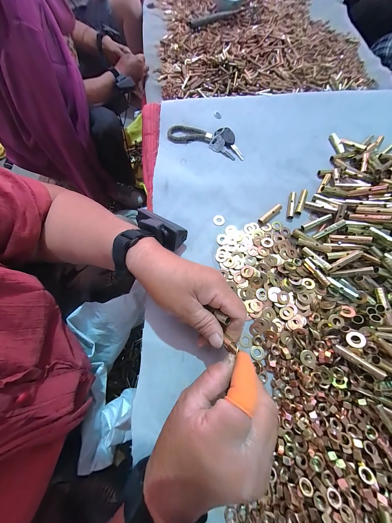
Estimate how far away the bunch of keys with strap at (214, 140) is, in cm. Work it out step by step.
Edge pixels: (167, 135), (244, 158)
Actual size: about 14.1 cm
Size in pixels = sqrt((244 - 167)^2 + (158 - 135)^2) = 80 px
Focal length: about 190 px
Distance from the camera = focal length * actual size / size in pixels = 190 * 14.1 / 80 = 33.5 cm
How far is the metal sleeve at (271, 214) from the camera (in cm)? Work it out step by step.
Edge pixels: (258, 224), (282, 206)
Actual size: about 4.5 cm
Size in pixels = sqrt((282 - 258)^2 + (224 - 206)^2) = 30 px
Distance from the camera = focal length * actual size / size in pixels = 190 * 4.5 / 30 = 28.5 cm
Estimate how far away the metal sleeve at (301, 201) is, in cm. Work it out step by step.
Edge pixels: (305, 189), (297, 216)
Actual size: about 4.4 cm
Size in pixels = sqrt((305 - 297)^2 + (216 - 189)^2) = 28 px
Distance from the camera = focal length * actual size / size in pixels = 190 * 4.4 / 28 = 29.9 cm
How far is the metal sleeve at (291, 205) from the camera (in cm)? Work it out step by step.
Edge pixels: (293, 191), (289, 220)
Actual size: about 4.5 cm
Size in pixels = sqrt((293 - 289)^2 + (220 - 191)^2) = 29 px
Distance from the camera = focal length * actual size / size in pixels = 190 * 4.5 / 29 = 29.5 cm
